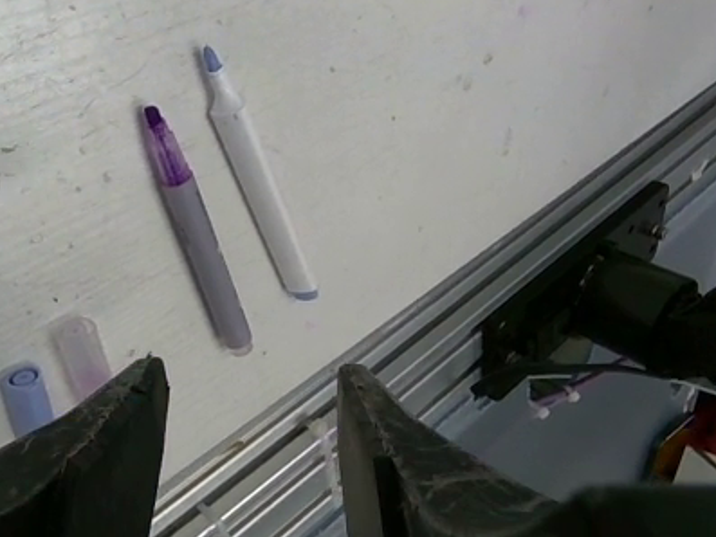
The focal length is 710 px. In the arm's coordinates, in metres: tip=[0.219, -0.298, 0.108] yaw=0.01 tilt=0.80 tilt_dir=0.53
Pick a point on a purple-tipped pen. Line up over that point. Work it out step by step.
Purple-tipped pen: at (195, 236)
Going straight down, the gripper lands at: (47, 238)
Error right in the picture ≈ 0.046 m
Error up in the picture ≈ -0.010 m
Picture right, in the arm's axes = (cos(yaw), sin(yaw)) = (cos(0.01), sin(0.01)) = (1.000, 0.010)
Picture up, in the arm's axes = (-sin(yaw), cos(yaw)) = (-0.010, 1.000)
Move = error right * picture right + error up * picture up = 0.046 * (1.000, 0.010) + (-0.010) * (-0.010, 1.000) = (0.046, -0.010) m
Goal = tip + move = (0.219, -0.298) + (0.046, -0.010) = (0.265, -0.308) m
Distance to move = sqrt(0.046^2 + (-0.010)^2) = 0.047 m
Lined up before the move (within 0.02 m)? 0.047 >= 0.02, so no
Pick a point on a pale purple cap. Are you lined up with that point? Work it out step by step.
Pale purple cap: at (82, 354)
Going straight down, the gripper lands at: (47, 238)
Error right in the picture ≈ 0.003 m
Error up in the picture ≈ -0.041 m
Picture right, in the arm's axes = (cos(yaw), sin(yaw)) = (cos(0.01), sin(0.01)) = (1.000, 0.010)
Picture up, in the arm's axes = (-sin(yaw), cos(yaw)) = (-0.010, 1.000)
Move = error right * picture right + error up * picture up = 0.003 * (1.000, 0.010) + (-0.041) * (-0.010, 1.000) = (0.003, -0.041) m
Goal = tip + move = (0.219, -0.298) + (0.003, -0.041) = (0.222, -0.339) m
Distance to move = sqrt(0.003^2 + (-0.041)^2) = 0.041 m
Lined up (within 0.02 m)? 0.041 >= 0.02, so no
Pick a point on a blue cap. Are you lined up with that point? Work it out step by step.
Blue cap: at (26, 399)
Going straight down, the gripper lands at: (47, 238)
Error right in the picture ≈ -0.018 m
Error up in the picture ≈ -0.047 m
Picture right, in the arm's axes = (cos(yaw), sin(yaw)) = (cos(0.01), sin(0.01)) = (1.000, 0.010)
Picture up, in the arm's axes = (-sin(yaw), cos(yaw)) = (-0.010, 1.000)
Move = error right * picture right + error up * picture up = -0.018 * (1.000, 0.010) + (-0.047) * (-0.010, 1.000) = (-0.018, -0.047) m
Goal = tip + move = (0.219, -0.298) + (-0.018, -0.047) = (0.201, -0.345) m
Distance to move = sqrt((-0.018)^2 + (-0.047)^2) = 0.050 m
Lined up (within 0.02 m)? 0.050 >= 0.02, so no
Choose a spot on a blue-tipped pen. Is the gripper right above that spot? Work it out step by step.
Blue-tipped pen: at (257, 181)
Going straight down, the gripper lands at: (47, 238)
Error right in the picture ≈ 0.074 m
Error up in the picture ≈ 0.002 m
Picture right, in the arm's axes = (cos(yaw), sin(yaw)) = (cos(0.01), sin(0.01)) = (1.000, 0.010)
Picture up, in the arm's axes = (-sin(yaw), cos(yaw)) = (-0.010, 1.000)
Move = error right * picture right + error up * picture up = 0.074 * (1.000, 0.010) + 0.002 * (-0.010, 1.000) = (0.074, 0.003) m
Goal = tip + move = (0.219, -0.298) + (0.074, 0.003) = (0.293, -0.295) m
Distance to move = sqrt(0.074^2 + 0.003^2) = 0.074 m
Lined up (within 0.02 m)? 0.074 >= 0.02, so no
